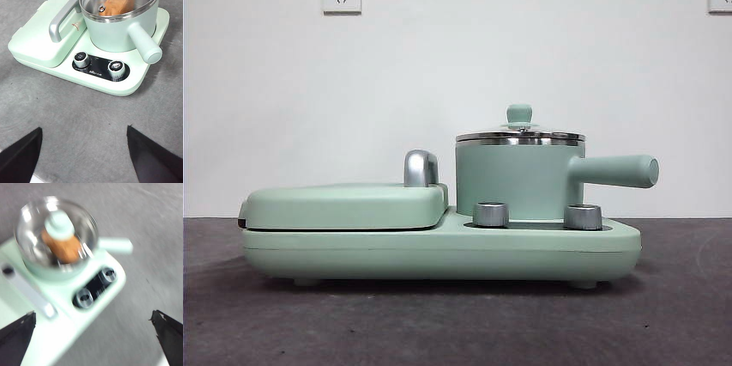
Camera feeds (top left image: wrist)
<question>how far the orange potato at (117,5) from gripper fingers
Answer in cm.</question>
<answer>approx. 29.6cm</answer>
